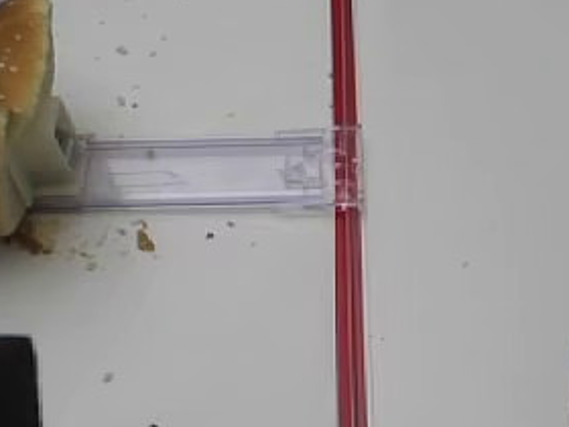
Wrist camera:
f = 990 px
the spot at pixel (313,133) camera range: 42.0 cm
the spot at pixel (80,381) depth (from camera): 36.5 cm
farther target (the spot at pixel (129,72), the spot at pixel (450,379)): The spot at pixel (129,72)
